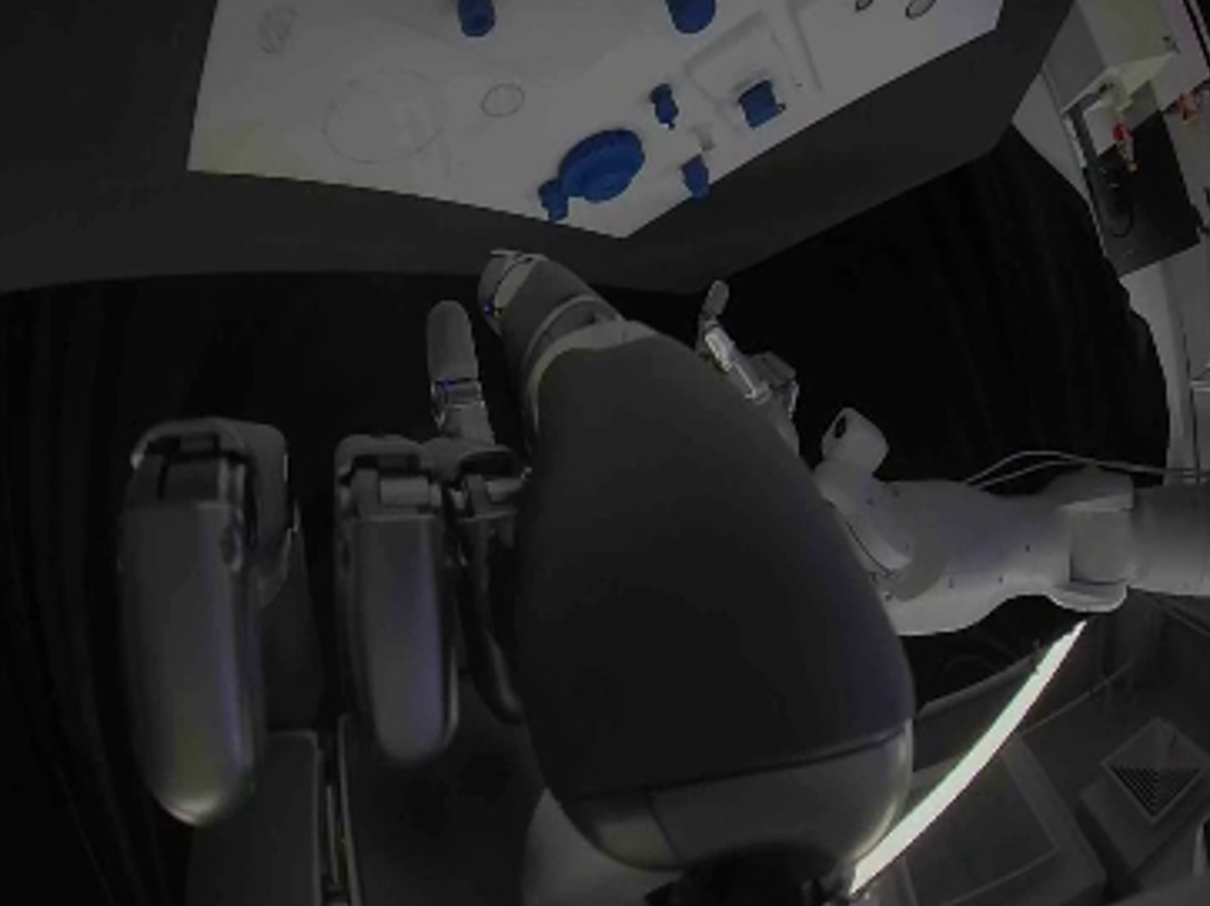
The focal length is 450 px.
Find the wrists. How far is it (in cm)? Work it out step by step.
Position in the image: (586, 172)
Endpoints: (544, 196), (642, 147)
Size in pixels = √((642 - 544)² + (196 - 147)²) = 110 px
True size ≈ 7.6 cm
Depth = focal length · true size / size in pixels = 450 · 7.6 / 110 = 31.1 cm
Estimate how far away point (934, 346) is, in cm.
87.6
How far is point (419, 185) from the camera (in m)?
0.268
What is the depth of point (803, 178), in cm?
45.3
